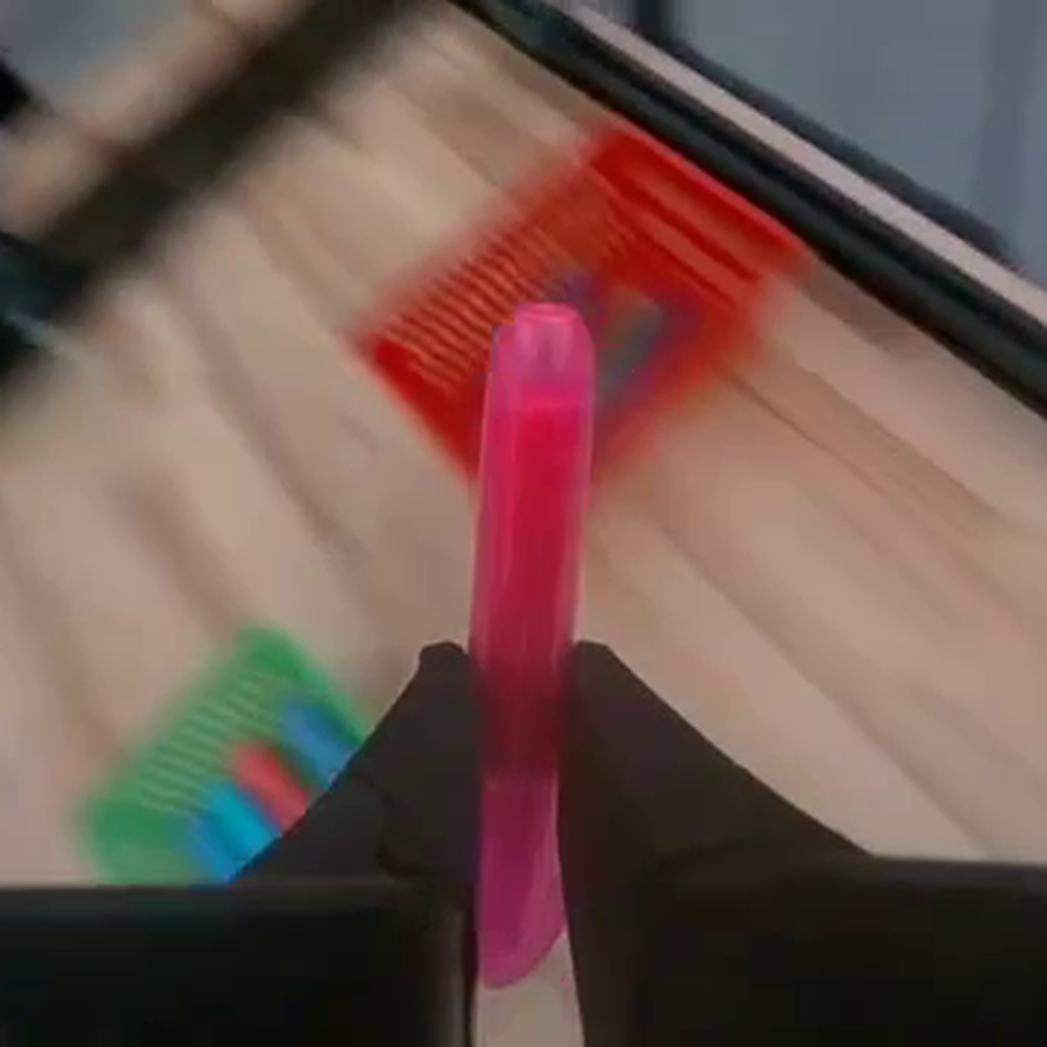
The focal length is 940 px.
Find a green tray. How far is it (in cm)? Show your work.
Location: (231, 708)
Edge pixels: (99, 868), (319, 669)
Span in the image = sqrt((319 - 99)^2 + (868 - 669)^2) = 297 px
Actual span: about 11.8 cm
Distance = focal length * actual span / span in the image = 940 * 11.8 / 297 = 37.3 cm
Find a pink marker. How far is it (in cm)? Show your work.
Location: (542, 382)
Edge pixels: (472, 642), (571, 648)
Span in the image = sqrt((571 - 472)^2 + (648 - 642)^2) = 99 px
Actual span: about 1.0 cm
Distance = focal length * actual span / span in the image = 940 * 1.0 / 99 = 9.5 cm
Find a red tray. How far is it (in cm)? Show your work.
Location: (626, 237)
Edge pixels: (505, 210), (670, 401)
Span in the image = sqrt((670 - 505)^2 + (401 - 210)^2) = 252 px
Actual span: about 11.0 cm
Distance = focal length * actual span / span in the image = 940 * 11.0 / 252 = 41.0 cm
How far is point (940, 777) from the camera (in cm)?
31.8
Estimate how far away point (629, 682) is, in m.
0.094
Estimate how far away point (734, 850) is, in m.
0.061
